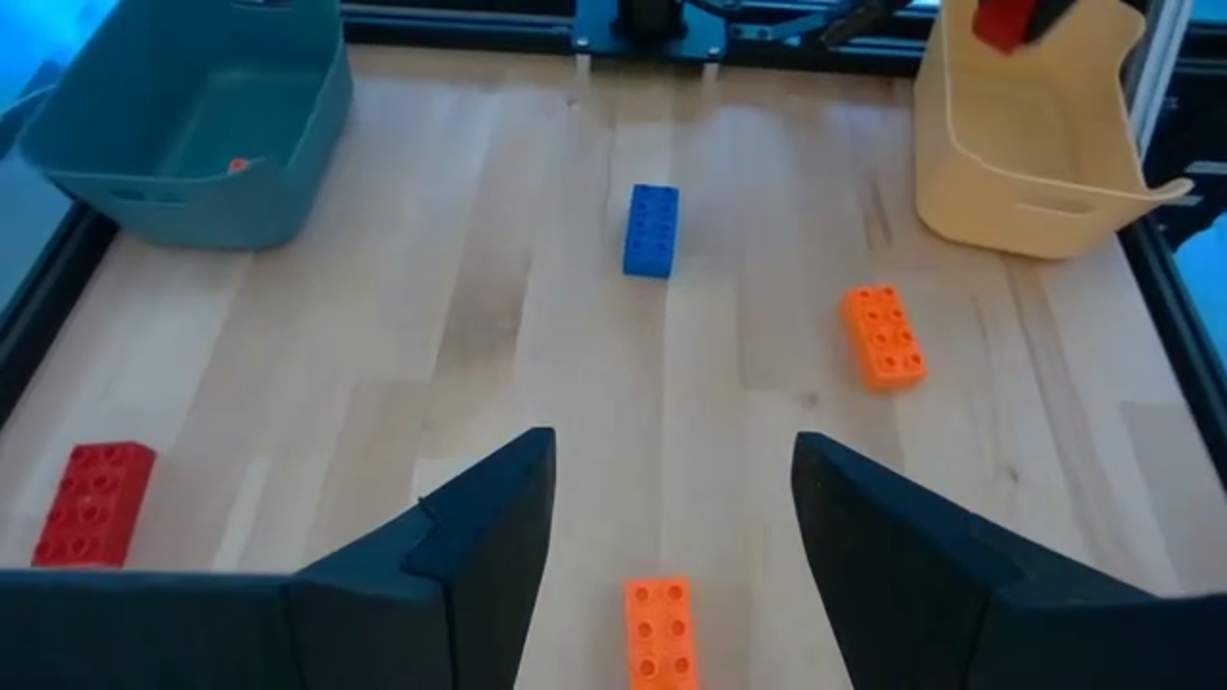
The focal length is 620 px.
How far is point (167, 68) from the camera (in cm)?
46.5
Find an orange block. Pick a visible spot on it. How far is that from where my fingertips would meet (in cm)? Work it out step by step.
Where the fingertips would meet: at (676, 460), depth ≈ 11.0 cm
Orange block: at (660, 629), depth ≈ 29.9 cm
Ahead = object depth − fingertip depth = 29.9 − 11.0 = 18.9 cm
Right of the fingertips ≈ 1.0 cm
Down from the fingertips ≈ 11.5 cm
Distance = √(ahead² + right² + down²) = √(18.9² + 1.0² + 11.5²) = 22.1 cm
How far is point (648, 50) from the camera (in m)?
0.51
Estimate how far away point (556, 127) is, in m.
0.49
